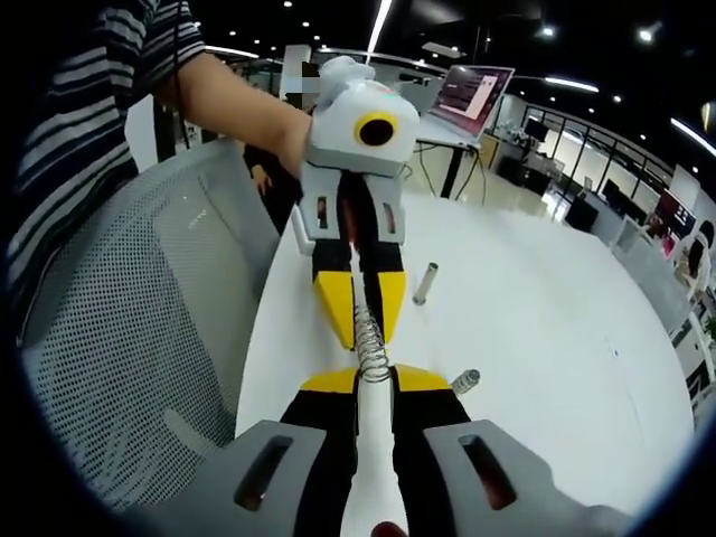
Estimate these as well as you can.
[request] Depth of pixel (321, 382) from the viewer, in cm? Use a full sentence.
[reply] Along the camera's viewing axis, pixel (321, 382) is 9.2 centimetres out.
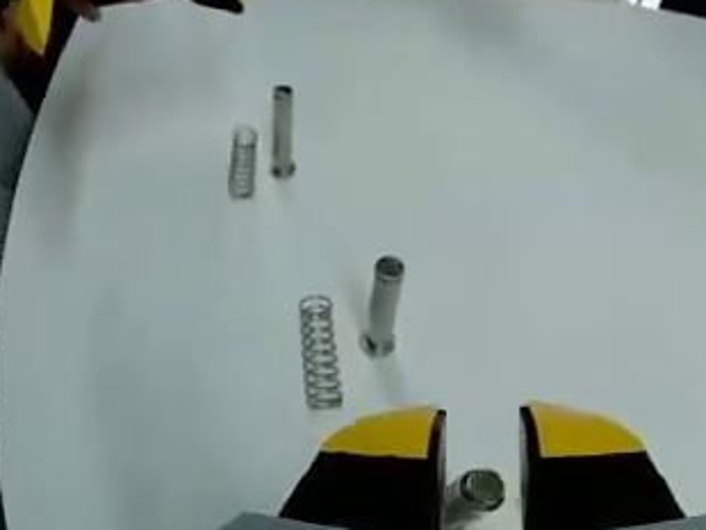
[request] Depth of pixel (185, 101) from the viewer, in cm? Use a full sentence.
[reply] Along the camera's viewing axis, pixel (185, 101) is 34.9 centimetres out.
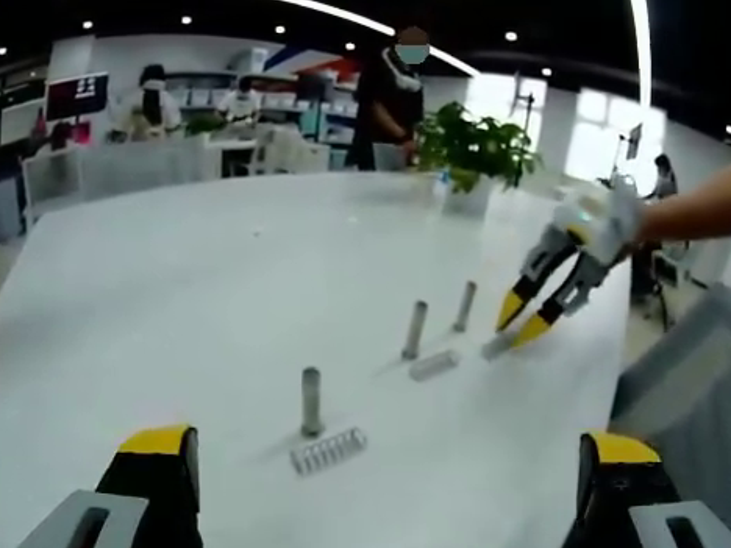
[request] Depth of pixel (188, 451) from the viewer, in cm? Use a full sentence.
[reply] Along the camera's viewing axis, pixel (188, 451) is 8.6 centimetres out.
